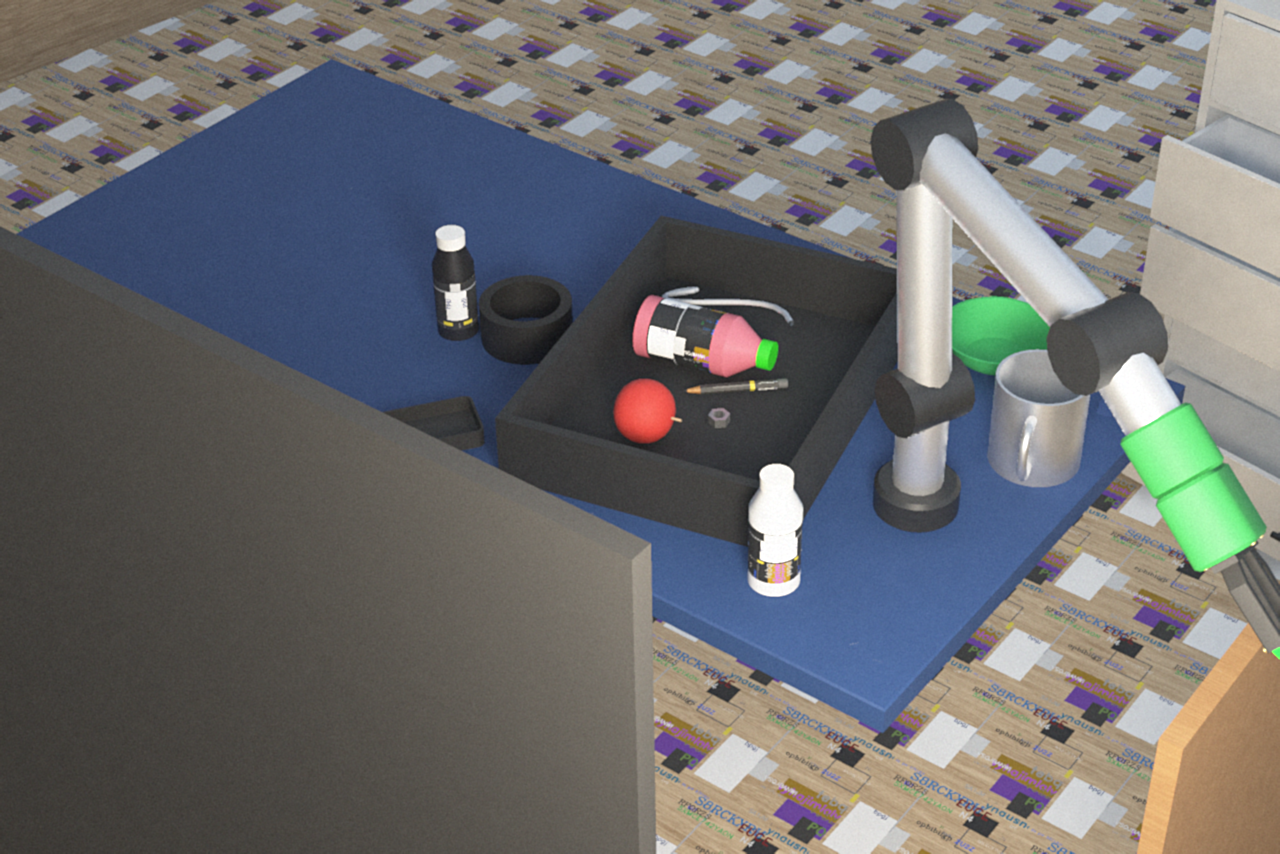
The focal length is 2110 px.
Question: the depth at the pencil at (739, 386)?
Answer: Roughly 2.19 m from the viewpoint.

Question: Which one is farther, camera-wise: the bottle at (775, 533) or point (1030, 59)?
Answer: Point (1030, 59) is farther.

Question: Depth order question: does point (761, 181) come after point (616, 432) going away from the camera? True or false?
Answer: True.

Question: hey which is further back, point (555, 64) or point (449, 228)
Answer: I think point (555, 64).

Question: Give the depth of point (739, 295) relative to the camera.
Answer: It's 2.34 m away.

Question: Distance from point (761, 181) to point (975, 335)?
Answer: Straight line: 2.03 m.

